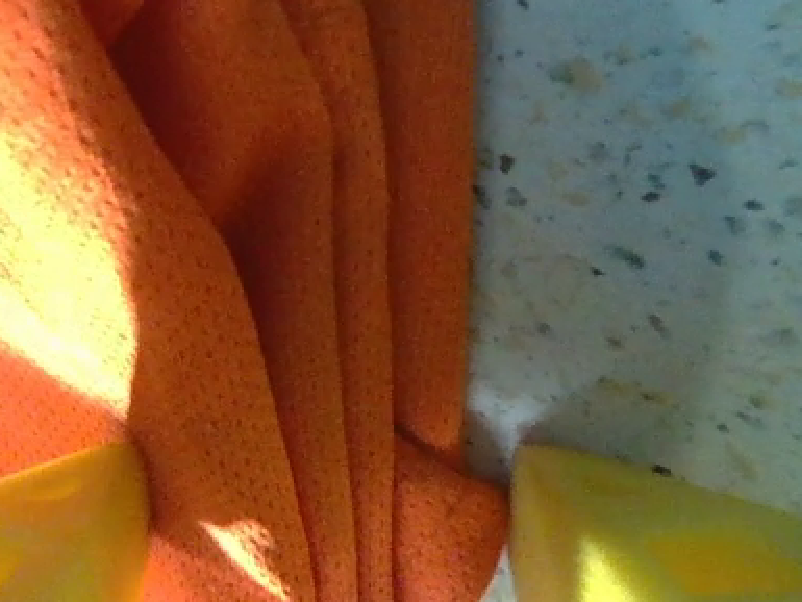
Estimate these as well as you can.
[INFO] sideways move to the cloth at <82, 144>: 0.02 m left
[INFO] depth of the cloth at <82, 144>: 0.06 m
